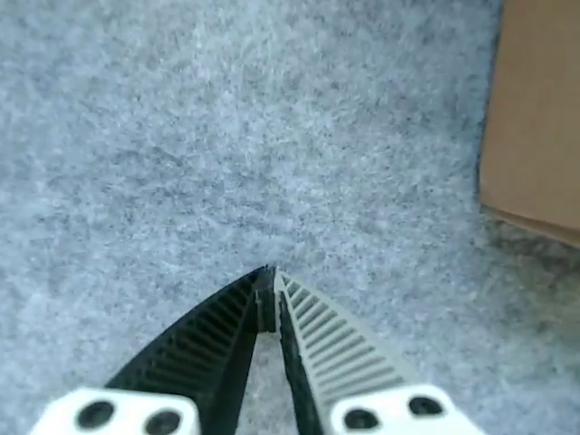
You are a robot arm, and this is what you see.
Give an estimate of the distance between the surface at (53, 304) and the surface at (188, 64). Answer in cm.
Measured point to point, the surface at (53, 304) and the surface at (188, 64) are 8.8 cm apart.
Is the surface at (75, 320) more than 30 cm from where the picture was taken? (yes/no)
No
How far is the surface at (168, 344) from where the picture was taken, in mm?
The z-distance from the camera to the surface at (168, 344) is 103 mm.
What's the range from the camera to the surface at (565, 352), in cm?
The surface at (565, 352) appears at a camera distance of 13.3 cm.
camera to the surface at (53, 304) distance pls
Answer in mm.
Relative to the camera, the surface at (53, 304) sits at a depth of 134 mm.
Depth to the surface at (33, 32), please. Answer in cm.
From the lens, the surface at (33, 32) is about 11.8 cm away.
